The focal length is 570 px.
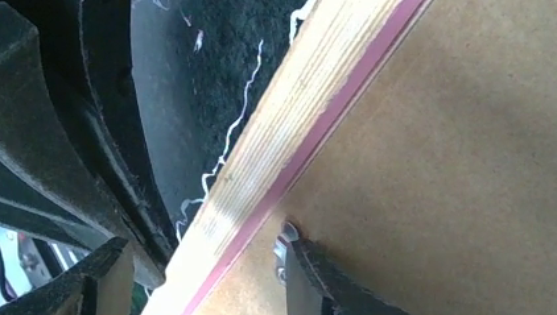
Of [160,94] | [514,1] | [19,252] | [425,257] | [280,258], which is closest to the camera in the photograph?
[514,1]

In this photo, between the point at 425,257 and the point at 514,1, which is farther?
the point at 425,257

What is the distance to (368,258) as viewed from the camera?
140 mm

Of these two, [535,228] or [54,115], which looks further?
[54,115]

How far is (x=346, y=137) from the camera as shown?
0.134 meters

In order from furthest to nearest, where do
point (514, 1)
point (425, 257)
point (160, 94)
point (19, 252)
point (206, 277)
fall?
point (19, 252) > point (160, 94) > point (206, 277) > point (425, 257) > point (514, 1)

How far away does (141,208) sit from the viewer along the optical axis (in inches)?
7.30

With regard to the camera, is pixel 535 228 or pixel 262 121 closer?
pixel 535 228

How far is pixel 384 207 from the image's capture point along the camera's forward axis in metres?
0.132

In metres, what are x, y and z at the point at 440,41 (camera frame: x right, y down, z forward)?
(0.030, -0.022, 0.111)

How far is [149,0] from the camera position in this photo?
0.198 m

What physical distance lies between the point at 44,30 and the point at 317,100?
74mm

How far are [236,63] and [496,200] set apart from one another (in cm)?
8.7

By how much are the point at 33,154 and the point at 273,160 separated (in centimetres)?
6.2

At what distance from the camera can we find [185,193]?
0.216 meters

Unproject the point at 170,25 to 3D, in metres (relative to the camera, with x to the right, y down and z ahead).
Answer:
(-0.036, -0.044, 0.192)

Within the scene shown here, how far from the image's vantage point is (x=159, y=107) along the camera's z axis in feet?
0.700

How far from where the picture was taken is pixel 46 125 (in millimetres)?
143

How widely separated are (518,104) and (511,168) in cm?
1.2

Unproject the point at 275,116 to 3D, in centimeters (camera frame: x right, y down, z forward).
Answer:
(-0.1, -0.9, 13.4)

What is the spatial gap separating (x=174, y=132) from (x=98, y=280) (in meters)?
0.111

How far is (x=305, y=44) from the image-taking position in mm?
122

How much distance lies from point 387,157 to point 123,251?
0.209ft
